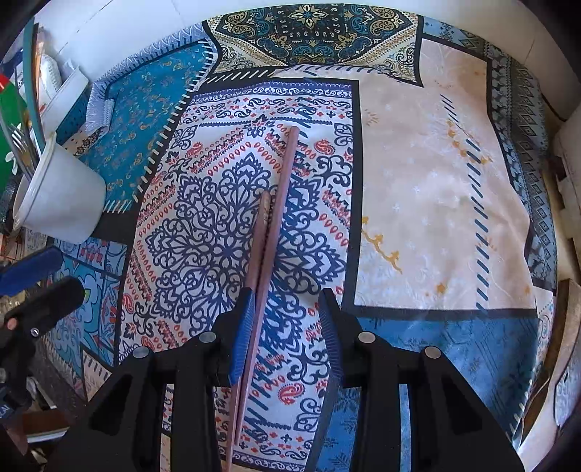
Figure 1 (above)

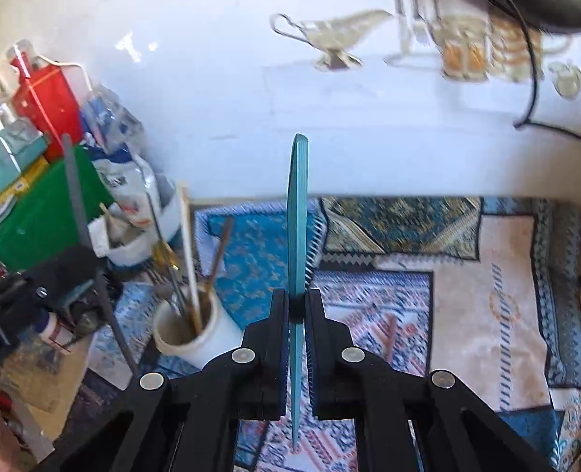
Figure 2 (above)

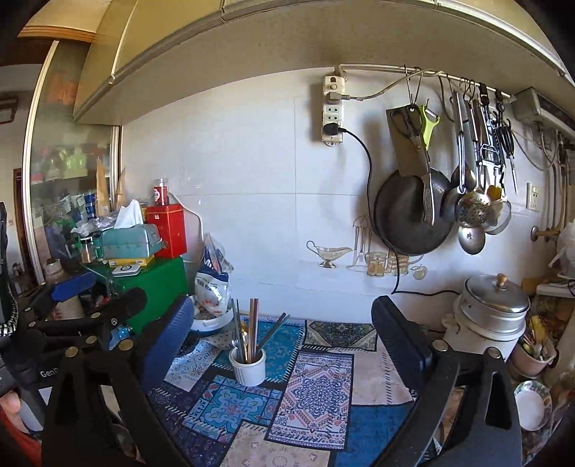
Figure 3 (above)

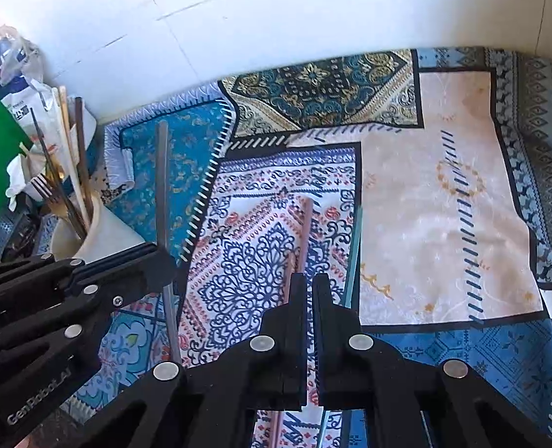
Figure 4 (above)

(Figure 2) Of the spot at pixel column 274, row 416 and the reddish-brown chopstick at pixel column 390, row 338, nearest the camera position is the spot at pixel column 274, row 416.
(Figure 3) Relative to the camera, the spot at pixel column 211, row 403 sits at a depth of 16.2 inches.
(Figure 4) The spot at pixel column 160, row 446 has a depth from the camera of 2.0 inches.
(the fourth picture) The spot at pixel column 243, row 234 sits 12.0 inches from the camera.
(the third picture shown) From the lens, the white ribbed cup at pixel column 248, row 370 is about 18.0 inches away.
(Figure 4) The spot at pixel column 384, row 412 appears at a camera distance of 2.2 inches.
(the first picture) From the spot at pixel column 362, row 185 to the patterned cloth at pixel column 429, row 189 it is 2.0 inches.
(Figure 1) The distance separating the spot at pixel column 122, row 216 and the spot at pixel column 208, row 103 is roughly 5.4 inches.
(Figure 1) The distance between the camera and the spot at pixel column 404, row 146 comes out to 5.5 inches.
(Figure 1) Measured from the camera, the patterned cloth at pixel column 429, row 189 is 5.1 inches away.
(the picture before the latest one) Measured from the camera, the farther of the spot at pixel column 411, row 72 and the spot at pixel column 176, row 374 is the spot at pixel column 176, row 374.
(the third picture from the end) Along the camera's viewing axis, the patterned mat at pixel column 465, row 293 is 12.9 inches out.
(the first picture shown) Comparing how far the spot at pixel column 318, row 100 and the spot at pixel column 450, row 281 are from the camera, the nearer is the spot at pixel column 450, row 281.
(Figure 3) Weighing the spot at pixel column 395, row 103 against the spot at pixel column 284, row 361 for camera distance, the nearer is the spot at pixel column 395, row 103.
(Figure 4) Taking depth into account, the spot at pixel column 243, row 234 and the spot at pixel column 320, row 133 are 5.7 inches apart.
